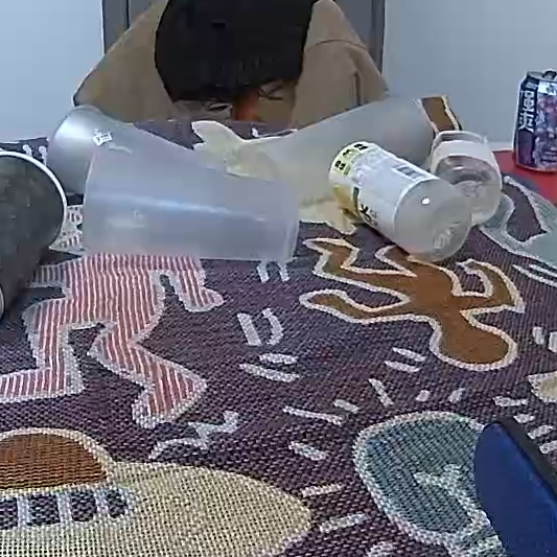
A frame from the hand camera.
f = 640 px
closer to camera: the dark paper cup located at (4, 215) or the labelled bottle located at (381, 187)?
the dark paper cup
I need the width of the labelled bottle located at (381, 187). (in centimetres)
~6 cm
Planning a pinch grasp on the frosted plastic cup located at (149, 202): how wide is it in centimetres?
~7 cm
